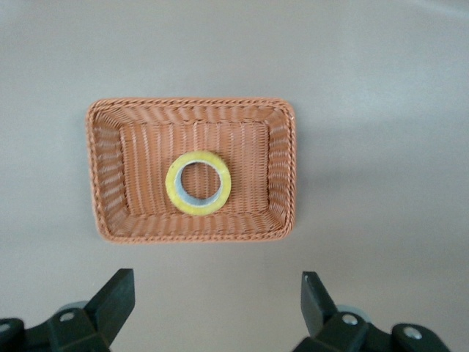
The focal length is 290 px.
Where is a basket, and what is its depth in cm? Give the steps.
Pixel: (137, 135)
Edges: (90, 171), (295, 167)
Apparent size = √((295 - 90)² + (171 - 167)²) = 205 px
Actual size ≈ 34.4 cm
Distance = focal length × actual size / apparent size = 290 × 34.4 / 205 = 48.7 cm
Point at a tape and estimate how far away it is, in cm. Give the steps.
Pixel: (193, 205)
Edges: (165, 182), (231, 182)
Apparent size = 231 - 165 = 66 px
Actual size ≈ 11.4 cm
Distance = focal length × actual size / apparent size = 290 × 11.4 / 66 = 50.1 cm
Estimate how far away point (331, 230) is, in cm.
57.3
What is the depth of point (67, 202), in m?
0.53
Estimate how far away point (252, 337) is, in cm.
60.1
